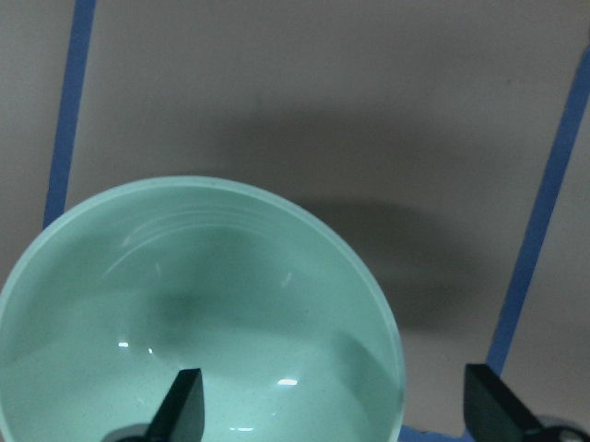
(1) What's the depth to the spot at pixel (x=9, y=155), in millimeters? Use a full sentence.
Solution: From the viewpoint of this photo, the spot at pixel (x=9, y=155) is 203 mm away.
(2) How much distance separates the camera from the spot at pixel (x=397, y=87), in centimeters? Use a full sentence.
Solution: Along the camera's viewing axis, the spot at pixel (x=397, y=87) is 19.4 cm out.
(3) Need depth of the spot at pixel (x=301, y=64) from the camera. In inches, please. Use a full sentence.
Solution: The distance between the lens and the spot at pixel (x=301, y=64) is 7.6 in.
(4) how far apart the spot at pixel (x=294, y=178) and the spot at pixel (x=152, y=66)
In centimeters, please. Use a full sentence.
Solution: A straight line from the spot at pixel (x=294, y=178) to the spot at pixel (x=152, y=66) would be 8.3 cm long.
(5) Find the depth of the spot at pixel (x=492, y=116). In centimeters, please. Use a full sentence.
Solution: From the viewpoint of this photo, the spot at pixel (x=492, y=116) is 19.5 cm away.
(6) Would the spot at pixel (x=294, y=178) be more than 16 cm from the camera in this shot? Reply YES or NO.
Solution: YES
